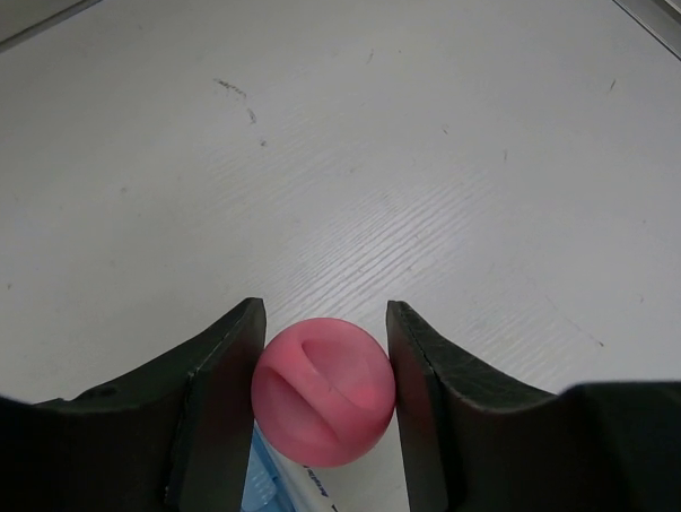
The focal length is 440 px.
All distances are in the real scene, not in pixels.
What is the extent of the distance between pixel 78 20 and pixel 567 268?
0.372 meters

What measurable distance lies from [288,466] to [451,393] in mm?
178

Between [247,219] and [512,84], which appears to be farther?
[512,84]

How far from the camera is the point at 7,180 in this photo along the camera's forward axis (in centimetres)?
28.1

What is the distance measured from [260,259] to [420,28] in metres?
0.197

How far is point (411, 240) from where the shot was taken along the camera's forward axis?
26.3 centimetres

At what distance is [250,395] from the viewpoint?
0.122 meters

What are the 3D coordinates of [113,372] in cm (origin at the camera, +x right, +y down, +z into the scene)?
(-12.6, 6.4, 24.3)

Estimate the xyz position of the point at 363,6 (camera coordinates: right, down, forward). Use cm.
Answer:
(1.6, -17.8, 31.6)

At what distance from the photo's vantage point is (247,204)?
272mm

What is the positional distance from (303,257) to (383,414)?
5.78 inches

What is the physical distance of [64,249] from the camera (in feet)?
0.871

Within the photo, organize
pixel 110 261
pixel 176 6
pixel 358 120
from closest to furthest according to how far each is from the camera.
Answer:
pixel 110 261, pixel 358 120, pixel 176 6

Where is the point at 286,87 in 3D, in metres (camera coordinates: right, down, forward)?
(-0.036, -0.112, 0.296)

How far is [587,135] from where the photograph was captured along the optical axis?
282 millimetres

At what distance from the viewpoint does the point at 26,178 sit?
0.281 metres

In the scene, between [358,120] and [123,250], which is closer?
[123,250]

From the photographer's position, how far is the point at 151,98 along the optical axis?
296 mm

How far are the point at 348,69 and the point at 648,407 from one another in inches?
11.85

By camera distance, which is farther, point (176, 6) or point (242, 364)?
point (176, 6)

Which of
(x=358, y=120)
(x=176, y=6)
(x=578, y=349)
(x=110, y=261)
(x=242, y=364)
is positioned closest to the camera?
(x=242, y=364)

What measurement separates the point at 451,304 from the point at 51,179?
260mm

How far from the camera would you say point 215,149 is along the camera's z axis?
283 millimetres
